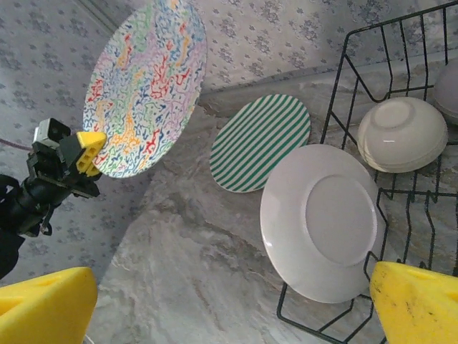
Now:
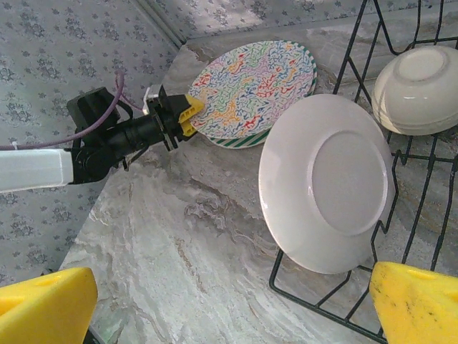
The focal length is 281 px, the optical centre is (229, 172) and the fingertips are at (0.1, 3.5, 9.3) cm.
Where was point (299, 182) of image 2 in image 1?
[296, 221]
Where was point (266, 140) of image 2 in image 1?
[266, 185]
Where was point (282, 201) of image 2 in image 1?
[282, 238]
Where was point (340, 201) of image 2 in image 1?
[334, 235]
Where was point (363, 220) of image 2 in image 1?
[356, 252]
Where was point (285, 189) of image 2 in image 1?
[284, 228]
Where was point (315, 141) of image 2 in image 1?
[308, 185]
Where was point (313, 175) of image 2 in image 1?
[306, 214]
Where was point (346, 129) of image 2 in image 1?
[334, 173]
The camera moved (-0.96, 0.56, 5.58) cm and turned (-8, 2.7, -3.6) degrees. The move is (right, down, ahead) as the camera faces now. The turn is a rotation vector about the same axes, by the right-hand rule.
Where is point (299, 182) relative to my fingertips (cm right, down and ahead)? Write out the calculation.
In image 1: (296, 221)
Lens distortion: small
Without the rotation = (296, 221) rotated by (8, -2.7, 3.6) degrees = (279, 185)
Disparity in x = 279 − 299 = -20 px
Pixels from centre = 279 − 229 = 50 px
Depth = (focal length × move right − pixels from centre × move ahead) ÷ disparity = (281 × (-0.96) − 50 × 5.58) ÷ (-20) = (-269.76 − 279) ÷ (-20) = -548.76 ÷ (-20) = 27.4 cm
Right of the camera = (x − centre x) × depth ÷ focal length = (299 − 229) × 27.4 ÷ 281 = 6.8 cm
Down from the camera = (y − centre y) × depth ÷ focal length = (182 − 172) × 27.4 ÷ 281 = 1.0 cm
Offset = (right, down, depth) − fingertips = (6.8, 1.0, 27.4) − (0.1, 3.5, 9.3) = (6.7, -2.5, 18.1) cm
Is that point where the fingertips would close? no
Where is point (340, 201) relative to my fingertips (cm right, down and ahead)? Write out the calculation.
In image 1: (334, 235)
Lens distortion: small
Without the rotation = (334, 235) rotated by (8, -2.7, 3.6) degrees = (314, 200)
Disparity in x = 314 − 340 = -26 px
Pixels from centre = 314 − 229 = 85 px
Depth = (focal length × move right − pixels from centre × move ahead) ÷ disparity = (281 × (-0.96) − 85 × 5.58) ÷ (-26) = (-269.76 − 474.3) ÷ (-26) = -744.06 ÷ (-26) = 28.6 cm
Right of the camera = (x − centre x) × depth ÷ focal length = (340 − 229) × 28.6 ÷ 281 = 11.3 cm
Down from the camera = (y − centre y) × depth ÷ focal length = (201 − 172) × 28.6 ÷ 281 = 3.0 cm
Offset = (right, down, depth) − fingertips = (11.3, 3.0, 28.6) − (0.1, 3.5, 9.3) = (11.2, -0.5, 19.3) cm
Is that point where the fingertips would close? no
